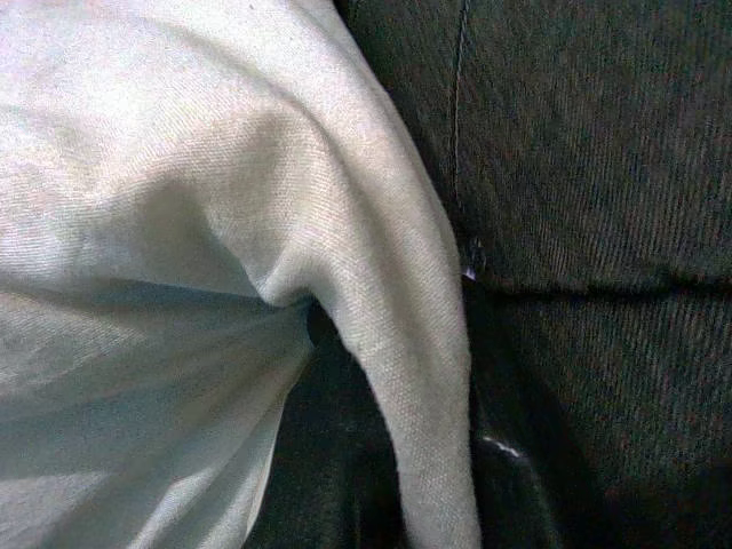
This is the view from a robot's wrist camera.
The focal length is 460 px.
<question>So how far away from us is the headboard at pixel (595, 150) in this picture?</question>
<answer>7.3cm</answer>
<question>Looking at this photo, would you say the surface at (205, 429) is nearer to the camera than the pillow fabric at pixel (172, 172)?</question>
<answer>nope</answer>
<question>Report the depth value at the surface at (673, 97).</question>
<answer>6.6cm</answer>
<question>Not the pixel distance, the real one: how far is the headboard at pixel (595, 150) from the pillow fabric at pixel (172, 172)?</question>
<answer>6.2cm</answer>
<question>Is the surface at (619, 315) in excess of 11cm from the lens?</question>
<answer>nope</answer>
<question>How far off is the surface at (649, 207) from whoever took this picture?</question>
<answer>6.8cm</answer>
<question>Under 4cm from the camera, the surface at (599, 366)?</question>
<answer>nope</answer>
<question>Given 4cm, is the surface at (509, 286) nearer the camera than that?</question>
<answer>nope</answer>
